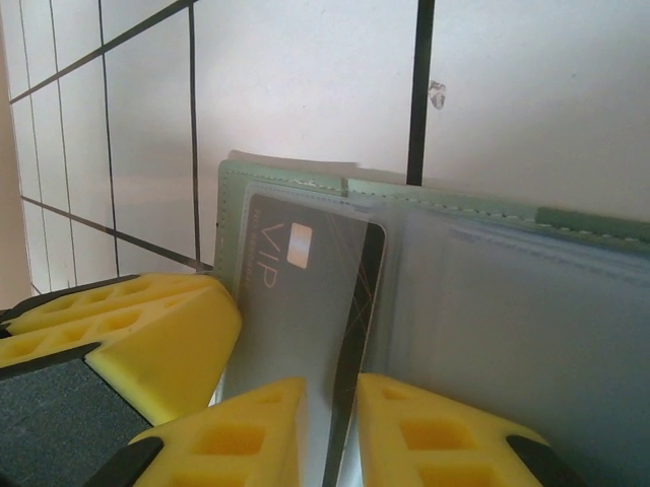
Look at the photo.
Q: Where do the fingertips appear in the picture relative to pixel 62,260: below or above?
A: Below
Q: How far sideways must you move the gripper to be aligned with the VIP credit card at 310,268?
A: Left by 0.6 cm
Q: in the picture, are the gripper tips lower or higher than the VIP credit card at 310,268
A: Lower
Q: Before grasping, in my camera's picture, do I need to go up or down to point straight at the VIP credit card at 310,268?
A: Up
